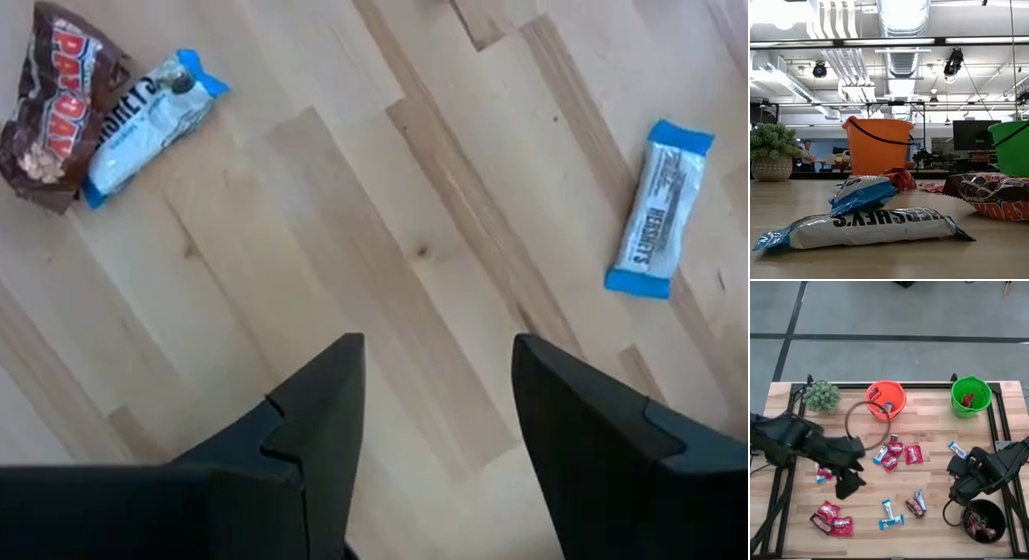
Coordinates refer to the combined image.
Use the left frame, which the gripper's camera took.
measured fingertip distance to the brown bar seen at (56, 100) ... 22.0 cm
